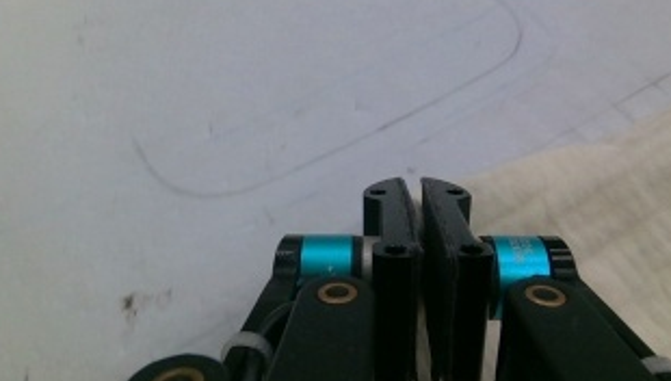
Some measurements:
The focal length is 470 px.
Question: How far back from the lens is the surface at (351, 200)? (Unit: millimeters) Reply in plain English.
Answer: From the viewpoint of this photo, the surface at (351, 200) is 137mm away.

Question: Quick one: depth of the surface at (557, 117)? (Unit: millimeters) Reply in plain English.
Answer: Along the camera's viewing axis, the surface at (557, 117) is 149mm out.

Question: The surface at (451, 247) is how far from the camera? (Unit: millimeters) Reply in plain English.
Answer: Seen from the camera, the surface at (451, 247) lies at a depth of 77mm.

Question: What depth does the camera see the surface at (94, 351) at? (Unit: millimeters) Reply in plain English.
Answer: By my estimate, the surface at (94, 351) is 118mm from the camera.

